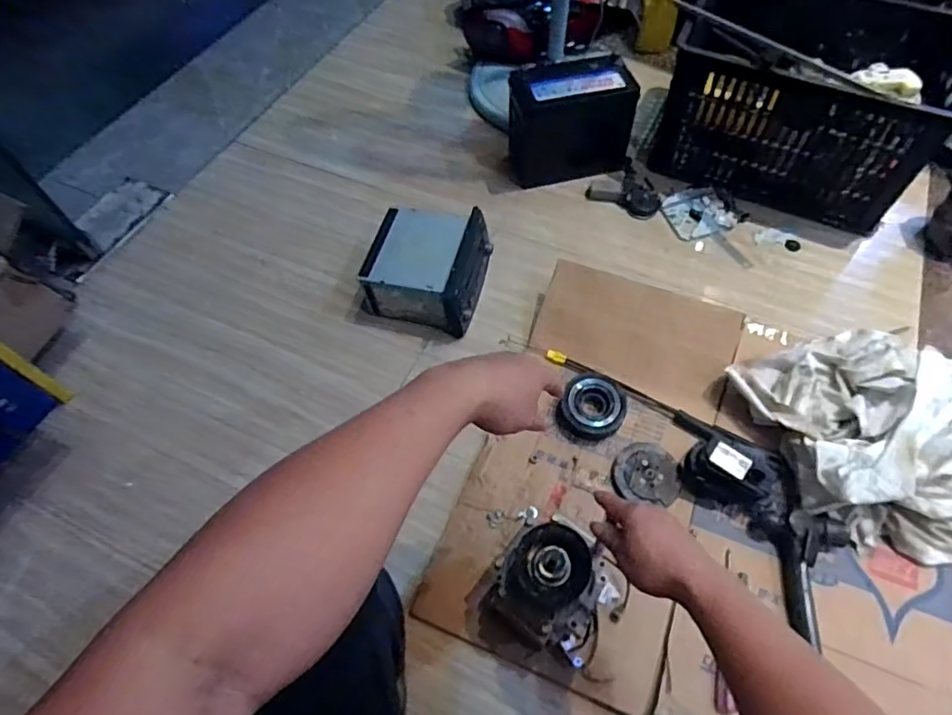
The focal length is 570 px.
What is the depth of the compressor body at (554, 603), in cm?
70.4
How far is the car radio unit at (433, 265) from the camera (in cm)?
102.6
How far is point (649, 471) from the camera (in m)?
0.861
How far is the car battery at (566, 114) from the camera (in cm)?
116.2
